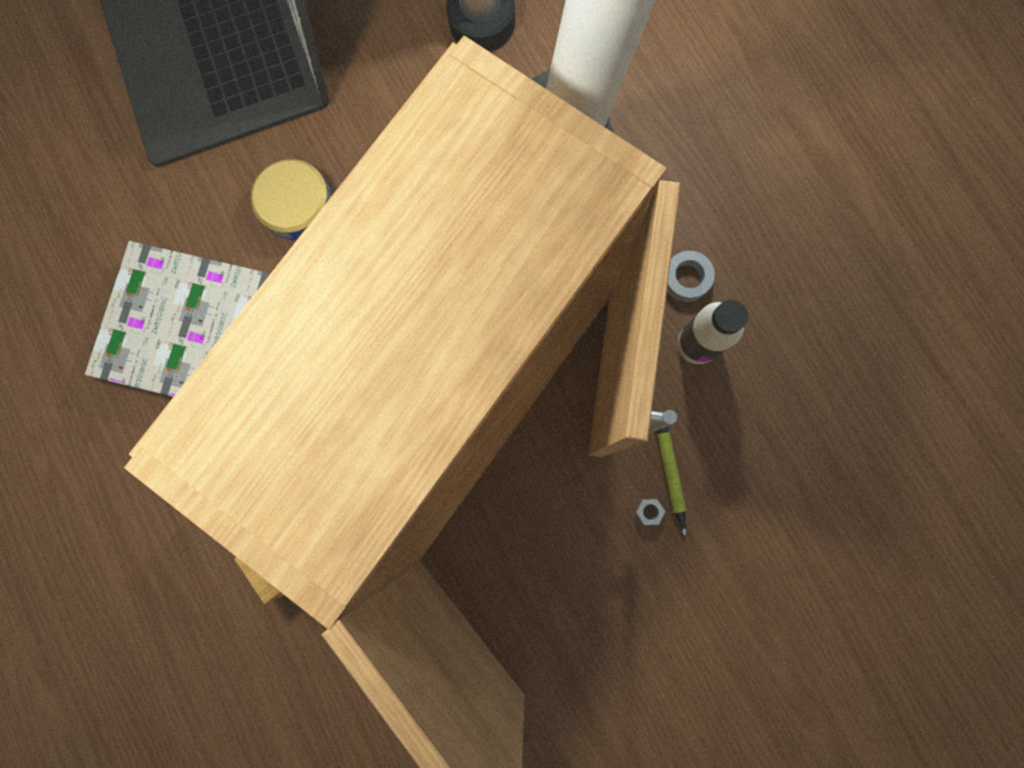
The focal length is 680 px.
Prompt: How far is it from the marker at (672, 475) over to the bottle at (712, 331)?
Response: That's roughly 16.5 cm.

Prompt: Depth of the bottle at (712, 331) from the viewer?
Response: Close to 64.0 cm.

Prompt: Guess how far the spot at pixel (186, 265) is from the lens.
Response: The spot at pixel (186, 265) sits about 74.4 cm away.

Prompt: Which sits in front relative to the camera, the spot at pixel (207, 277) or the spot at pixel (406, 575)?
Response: The spot at pixel (406, 575) sits closer.

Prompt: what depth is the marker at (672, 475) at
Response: Somewhere near 71.5 cm.

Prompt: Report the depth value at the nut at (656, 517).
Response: Roughly 71.2 cm.

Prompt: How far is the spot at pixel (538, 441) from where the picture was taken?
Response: Around 73.8 cm.

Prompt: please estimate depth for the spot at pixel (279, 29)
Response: The spot at pixel (279, 29) sits about 80.2 cm away.

